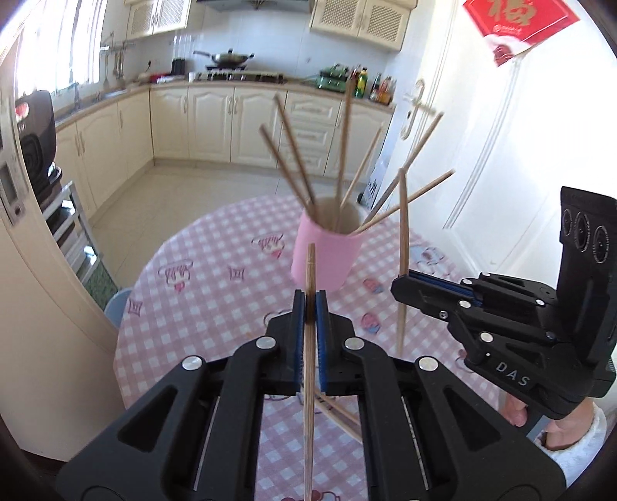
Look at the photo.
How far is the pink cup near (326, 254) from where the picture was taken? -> 0.266 m
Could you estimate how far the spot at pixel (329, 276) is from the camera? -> 0.293 m
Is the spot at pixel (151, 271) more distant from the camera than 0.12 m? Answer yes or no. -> yes
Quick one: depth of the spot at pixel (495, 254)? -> 0.420 m
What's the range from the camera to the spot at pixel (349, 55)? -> 1.663 m
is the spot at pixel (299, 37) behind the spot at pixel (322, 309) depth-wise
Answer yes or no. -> yes
